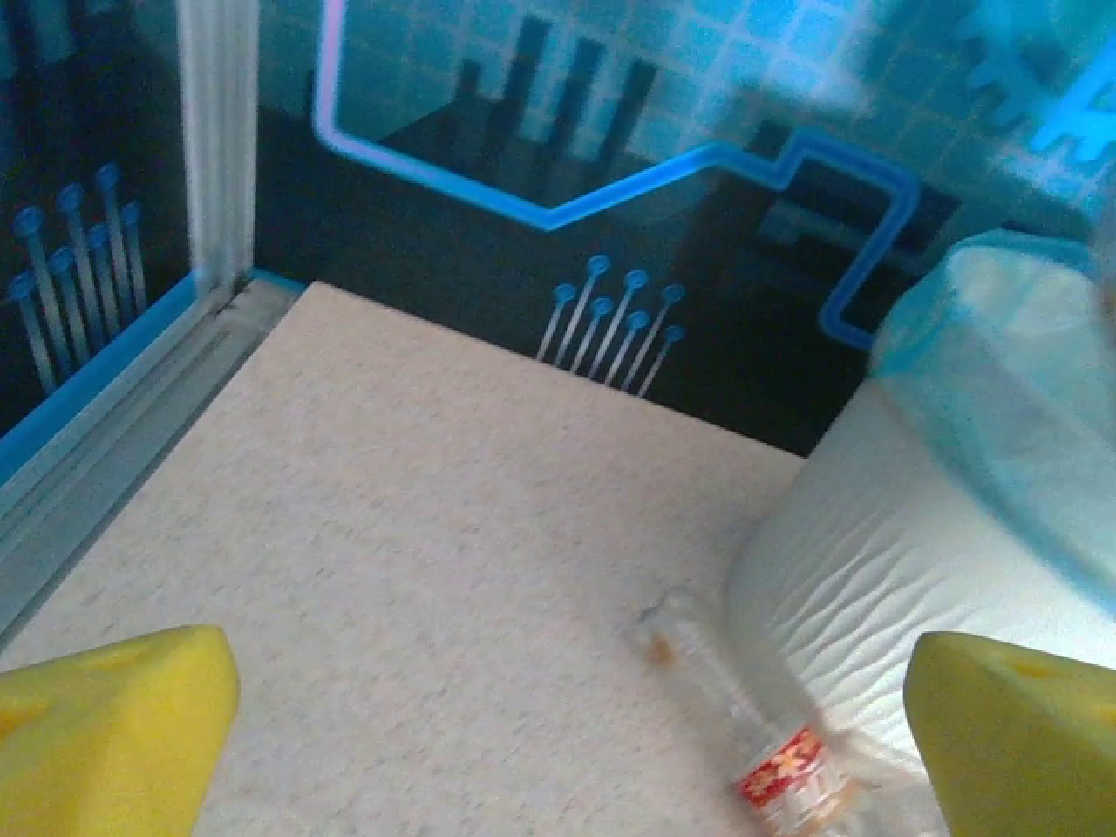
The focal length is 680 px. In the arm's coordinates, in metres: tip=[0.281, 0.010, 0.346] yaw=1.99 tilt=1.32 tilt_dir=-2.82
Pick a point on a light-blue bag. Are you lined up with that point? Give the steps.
Light-blue bag: pixel (994, 353)
Spot straight below the gripper: below the image
Gap right in the image ≈ 0.227 m
Gap up in the image ≈ 0.215 m
Image right, in the arm's axes = (cos(yaw), sin(yaw)) = (cos(1.99), sin(1.99)) = (-0.407, 0.913)
Image up, in the arm's axes = (-sin(yaw), cos(yaw)) = (-0.913, -0.407)
Move = gap right * image right + gap up * image up = 0.227 * (-0.407, 0.913) + 0.215 * (-0.913, -0.407) = (-0.289, 0.120) m
New position = tip + move = (0.281, 0.010) + (-0.289, 0.120) = (-0.008, 0.130) m
Length of the move = sqrt((-0.289)^2 + 0.120^2) = 0.313 m
Lined up (within 0.02 m)? 0.313 >= 0.02, so no
